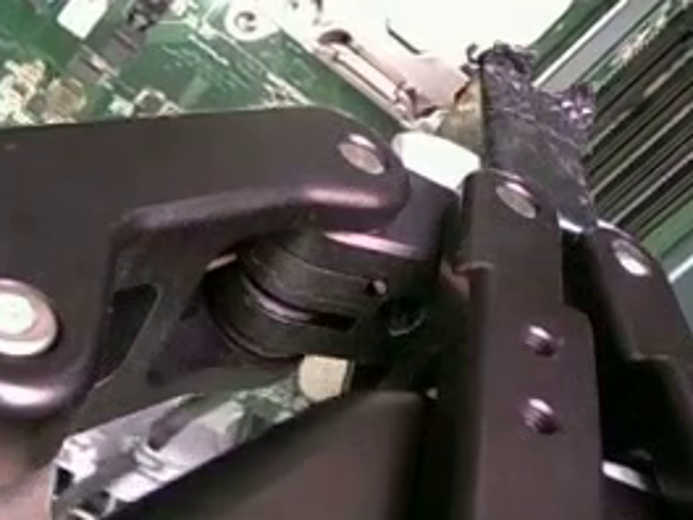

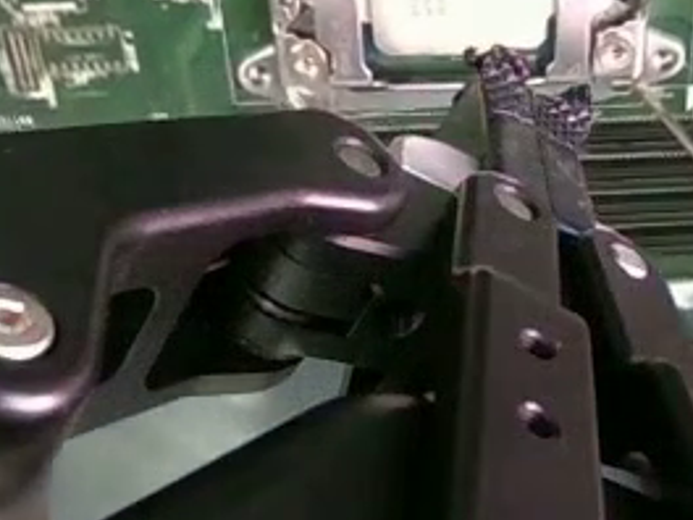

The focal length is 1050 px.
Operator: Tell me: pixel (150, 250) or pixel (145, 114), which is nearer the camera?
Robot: Pixel (150, 250)
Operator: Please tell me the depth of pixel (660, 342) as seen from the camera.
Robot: 0.108 m
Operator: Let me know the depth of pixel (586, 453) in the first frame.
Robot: 0.080 m
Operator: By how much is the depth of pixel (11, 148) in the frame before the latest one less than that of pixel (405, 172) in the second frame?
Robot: 0.036 m
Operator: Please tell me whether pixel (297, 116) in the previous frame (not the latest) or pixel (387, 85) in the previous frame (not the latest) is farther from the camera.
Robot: Pixel (387, 85) in the previous frame (not the latest)
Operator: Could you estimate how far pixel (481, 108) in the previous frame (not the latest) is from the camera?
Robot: 0.147 m
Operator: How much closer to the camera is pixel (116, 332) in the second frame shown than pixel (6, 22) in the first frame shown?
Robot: 0.146 m
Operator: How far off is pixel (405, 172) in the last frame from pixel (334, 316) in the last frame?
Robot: 0.023 m
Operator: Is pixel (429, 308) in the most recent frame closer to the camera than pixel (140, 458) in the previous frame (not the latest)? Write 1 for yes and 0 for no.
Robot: 1
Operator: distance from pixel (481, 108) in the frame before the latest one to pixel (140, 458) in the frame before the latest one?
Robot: 0.224 m
